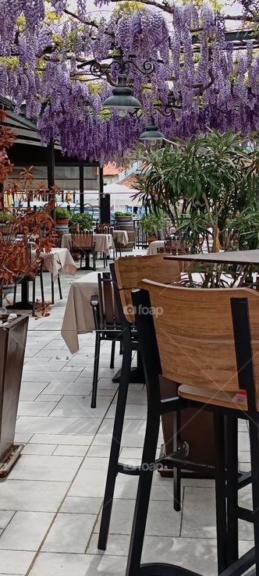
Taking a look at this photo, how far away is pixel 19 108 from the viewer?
9375mm

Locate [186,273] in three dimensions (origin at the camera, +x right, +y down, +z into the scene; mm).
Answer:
(293, -75, 3476)

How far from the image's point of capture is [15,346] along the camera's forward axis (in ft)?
9.41

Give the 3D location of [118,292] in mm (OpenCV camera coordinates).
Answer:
(-40, 16, 2602)

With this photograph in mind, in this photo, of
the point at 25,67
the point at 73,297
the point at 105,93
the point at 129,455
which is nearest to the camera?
the point at 129,455

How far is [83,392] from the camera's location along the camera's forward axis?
4210mm

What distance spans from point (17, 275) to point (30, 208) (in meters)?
0.32

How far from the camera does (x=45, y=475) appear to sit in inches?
114

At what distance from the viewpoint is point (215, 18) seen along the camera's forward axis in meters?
6.72

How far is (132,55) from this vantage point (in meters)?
6.97

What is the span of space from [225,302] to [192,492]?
58.8 inches

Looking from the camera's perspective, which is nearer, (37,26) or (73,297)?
(73,297)

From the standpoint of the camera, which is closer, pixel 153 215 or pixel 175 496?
pixel 175 496

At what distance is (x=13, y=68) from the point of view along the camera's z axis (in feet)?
26.6

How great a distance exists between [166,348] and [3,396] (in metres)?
1.43

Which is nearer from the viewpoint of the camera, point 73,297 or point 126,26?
point 73,297

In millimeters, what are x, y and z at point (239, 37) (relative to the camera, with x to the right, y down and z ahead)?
(1174, -2679, 7189)

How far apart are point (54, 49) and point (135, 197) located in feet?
14.4

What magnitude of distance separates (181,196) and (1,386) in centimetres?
119

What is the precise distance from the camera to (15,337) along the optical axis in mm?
2856

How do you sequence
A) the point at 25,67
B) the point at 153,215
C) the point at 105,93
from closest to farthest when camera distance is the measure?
1. the point at 153,215
2. the point at 25,67
3. the point at 105,93

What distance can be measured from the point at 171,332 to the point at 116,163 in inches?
451

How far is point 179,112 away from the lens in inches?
397
